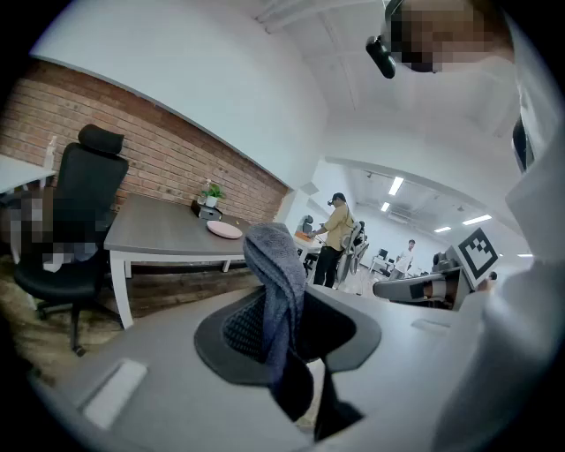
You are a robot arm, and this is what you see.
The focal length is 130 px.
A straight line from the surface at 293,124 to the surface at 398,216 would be 18.5 ft long.
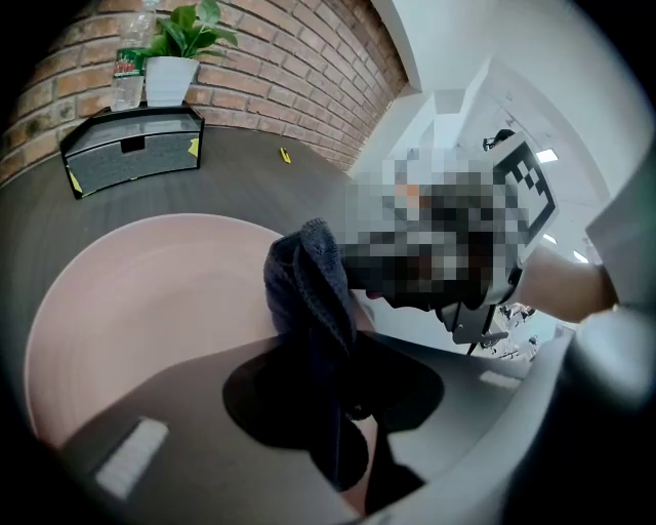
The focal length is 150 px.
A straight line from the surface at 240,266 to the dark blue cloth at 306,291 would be 0.3 ft long.
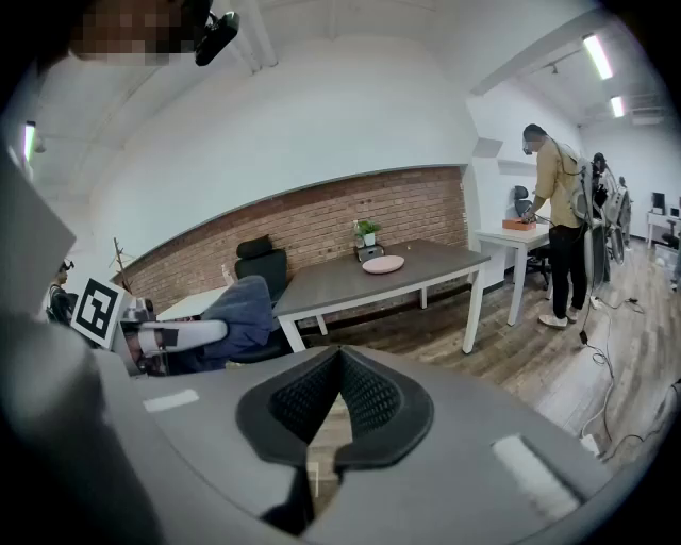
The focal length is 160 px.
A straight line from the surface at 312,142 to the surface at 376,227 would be 2.8 ft long.
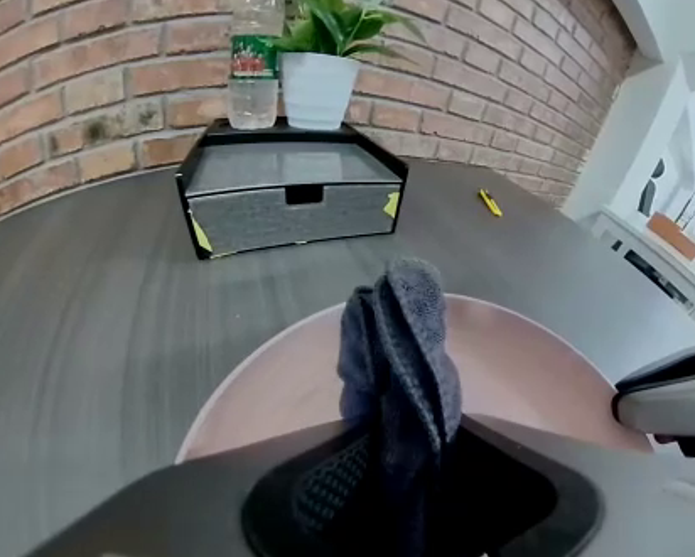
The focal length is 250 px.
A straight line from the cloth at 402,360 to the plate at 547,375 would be 0.4 ft long.
